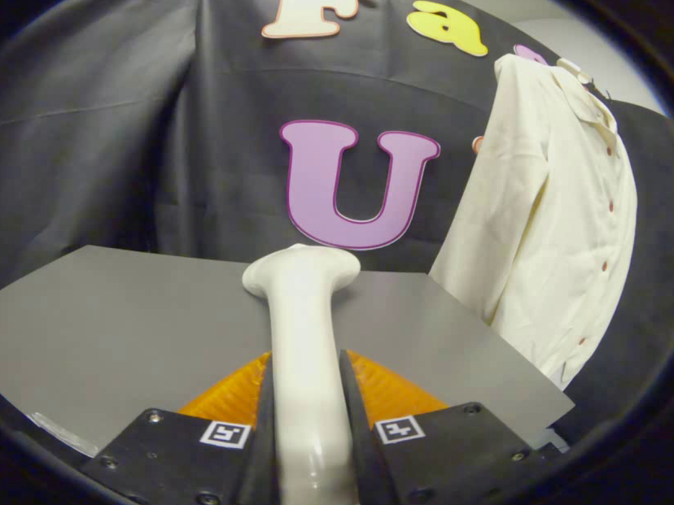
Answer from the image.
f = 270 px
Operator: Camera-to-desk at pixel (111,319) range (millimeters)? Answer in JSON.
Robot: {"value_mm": 154}
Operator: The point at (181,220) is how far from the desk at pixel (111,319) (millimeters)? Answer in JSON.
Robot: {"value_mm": 358}
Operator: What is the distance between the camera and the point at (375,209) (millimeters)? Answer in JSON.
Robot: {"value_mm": 573}
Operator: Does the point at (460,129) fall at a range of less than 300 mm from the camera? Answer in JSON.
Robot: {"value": false}
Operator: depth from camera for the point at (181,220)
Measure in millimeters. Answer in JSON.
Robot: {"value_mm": 462}
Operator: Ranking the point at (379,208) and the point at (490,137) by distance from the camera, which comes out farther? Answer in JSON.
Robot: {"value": "point at (379,208)"}
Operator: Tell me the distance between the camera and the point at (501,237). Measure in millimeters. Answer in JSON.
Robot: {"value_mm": 238}
